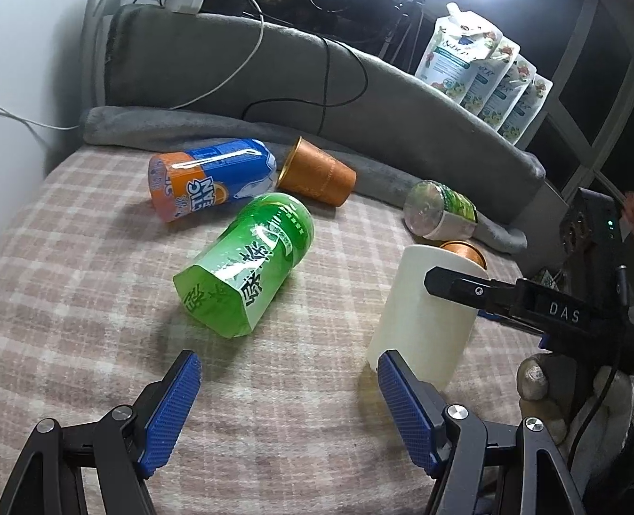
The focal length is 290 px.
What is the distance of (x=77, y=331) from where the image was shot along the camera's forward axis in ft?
0.47

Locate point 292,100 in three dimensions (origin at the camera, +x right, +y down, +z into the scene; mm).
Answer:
(-29, -209, 343)

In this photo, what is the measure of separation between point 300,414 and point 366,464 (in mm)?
60

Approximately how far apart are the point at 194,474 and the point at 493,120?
2.425 feet

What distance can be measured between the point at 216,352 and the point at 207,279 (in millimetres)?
56

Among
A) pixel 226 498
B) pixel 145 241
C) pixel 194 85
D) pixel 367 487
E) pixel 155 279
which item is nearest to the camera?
pixel 226 498

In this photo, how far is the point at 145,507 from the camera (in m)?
0.03

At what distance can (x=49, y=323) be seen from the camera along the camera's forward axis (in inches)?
5.27

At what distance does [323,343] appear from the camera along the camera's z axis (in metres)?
0.22

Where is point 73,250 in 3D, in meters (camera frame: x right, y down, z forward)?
(-0.205, -0.010, 0.182)

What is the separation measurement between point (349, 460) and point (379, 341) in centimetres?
8.7

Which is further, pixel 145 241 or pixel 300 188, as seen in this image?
pixel 300 188

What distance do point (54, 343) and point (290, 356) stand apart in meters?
0.17

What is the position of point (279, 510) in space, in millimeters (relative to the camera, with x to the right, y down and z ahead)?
(-18, 148, 121)

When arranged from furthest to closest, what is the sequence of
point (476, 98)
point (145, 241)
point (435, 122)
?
point (476, 98) → point (435, 122) → point (145, 241)

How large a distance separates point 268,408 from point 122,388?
96mm

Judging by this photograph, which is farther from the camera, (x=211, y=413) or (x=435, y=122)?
(x=435, y=122)

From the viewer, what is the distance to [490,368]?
0.904 feet

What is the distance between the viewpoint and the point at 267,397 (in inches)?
6.89

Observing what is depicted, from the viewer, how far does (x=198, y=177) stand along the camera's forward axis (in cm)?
22.9

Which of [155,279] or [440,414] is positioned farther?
[155,279]

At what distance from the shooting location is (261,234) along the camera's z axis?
19.5 centimetres

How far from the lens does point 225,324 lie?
181 mm
